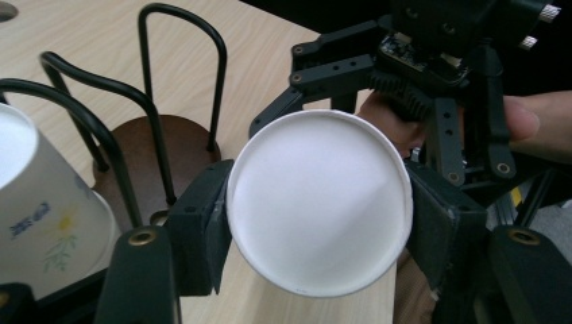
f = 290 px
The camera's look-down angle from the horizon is 51°.
